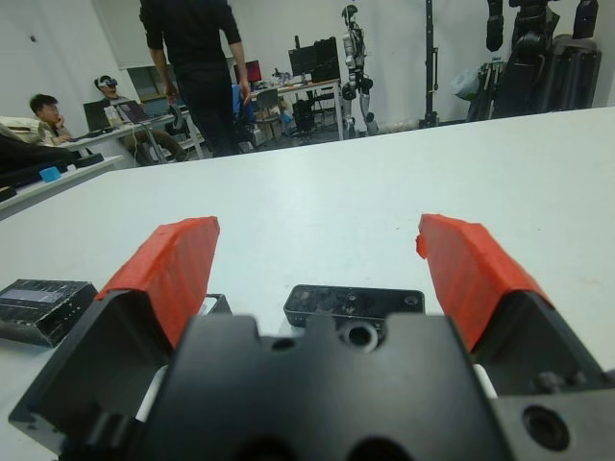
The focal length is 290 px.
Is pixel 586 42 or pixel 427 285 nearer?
pixel 427 285

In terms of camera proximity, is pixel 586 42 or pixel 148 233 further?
pixel 586 42

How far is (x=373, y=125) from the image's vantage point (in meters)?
2.259

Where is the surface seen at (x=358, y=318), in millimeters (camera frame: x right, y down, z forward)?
(25, 41, 169)

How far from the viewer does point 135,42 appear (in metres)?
2.907

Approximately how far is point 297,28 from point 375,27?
2.828 feet

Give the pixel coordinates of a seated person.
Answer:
(43, 111)

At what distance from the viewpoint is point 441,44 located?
7.022 feet

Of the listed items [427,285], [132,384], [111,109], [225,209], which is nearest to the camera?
[132,384]

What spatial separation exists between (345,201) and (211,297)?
8.10 inches

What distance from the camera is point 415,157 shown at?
1.437ft

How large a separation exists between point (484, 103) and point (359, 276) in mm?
2192

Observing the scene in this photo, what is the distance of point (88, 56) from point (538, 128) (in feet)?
12.063

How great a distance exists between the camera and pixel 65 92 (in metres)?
2.399

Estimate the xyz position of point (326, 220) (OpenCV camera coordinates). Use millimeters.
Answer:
(10, -32, 319)

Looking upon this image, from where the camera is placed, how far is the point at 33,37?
7.067 ft

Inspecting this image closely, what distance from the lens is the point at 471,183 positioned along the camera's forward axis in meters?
0.330

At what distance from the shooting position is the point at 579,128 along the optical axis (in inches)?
16.65
